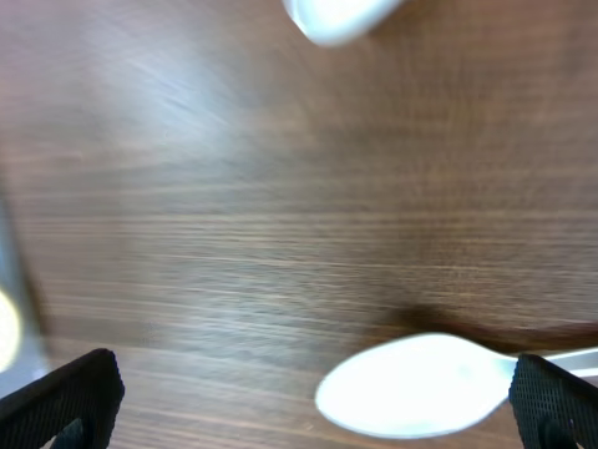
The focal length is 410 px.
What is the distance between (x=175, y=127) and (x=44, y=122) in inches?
2.53

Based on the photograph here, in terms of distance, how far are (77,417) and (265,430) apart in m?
0.11

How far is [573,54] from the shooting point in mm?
101

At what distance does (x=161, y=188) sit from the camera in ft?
0.52

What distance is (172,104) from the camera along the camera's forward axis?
0.15 m

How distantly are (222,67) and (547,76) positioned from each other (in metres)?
0.10

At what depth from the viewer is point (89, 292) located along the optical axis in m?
0.19

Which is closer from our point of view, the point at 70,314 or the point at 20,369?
the point at 70,314

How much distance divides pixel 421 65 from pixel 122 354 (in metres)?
0.18

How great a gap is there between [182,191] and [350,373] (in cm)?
9.2

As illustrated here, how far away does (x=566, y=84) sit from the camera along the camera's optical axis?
10.3cm

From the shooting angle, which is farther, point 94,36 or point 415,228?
point 94,36

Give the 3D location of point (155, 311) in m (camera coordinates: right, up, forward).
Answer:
(-0.063, -0.038, 0.180)

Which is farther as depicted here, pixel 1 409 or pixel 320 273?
pixel 320 273

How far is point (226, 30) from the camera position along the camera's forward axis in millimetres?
131

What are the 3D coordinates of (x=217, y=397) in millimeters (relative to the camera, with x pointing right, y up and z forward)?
(-36, -77, 182)

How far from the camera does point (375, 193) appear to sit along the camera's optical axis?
13.0 cm

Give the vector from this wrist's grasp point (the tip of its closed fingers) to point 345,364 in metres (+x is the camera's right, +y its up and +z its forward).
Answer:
(0.014, -0.017, 0.053)

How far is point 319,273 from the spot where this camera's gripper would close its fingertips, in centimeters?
5.4

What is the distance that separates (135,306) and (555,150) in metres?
0.17

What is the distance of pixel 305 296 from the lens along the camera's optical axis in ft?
0.49

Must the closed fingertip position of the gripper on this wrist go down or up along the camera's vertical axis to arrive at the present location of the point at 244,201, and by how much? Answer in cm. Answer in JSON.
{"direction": "up", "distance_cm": 4.3}

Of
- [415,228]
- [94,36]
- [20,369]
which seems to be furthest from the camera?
[20,369]

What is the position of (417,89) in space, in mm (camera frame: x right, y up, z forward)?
(35, 39, 116)

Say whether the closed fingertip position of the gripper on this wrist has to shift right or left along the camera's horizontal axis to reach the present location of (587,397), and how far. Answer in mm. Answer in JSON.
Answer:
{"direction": "right", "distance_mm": 47}

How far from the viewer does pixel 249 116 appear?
0.450 ft

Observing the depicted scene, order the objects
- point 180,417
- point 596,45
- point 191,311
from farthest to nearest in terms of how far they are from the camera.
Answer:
point 180,417 → point 191,311 → point 596,45
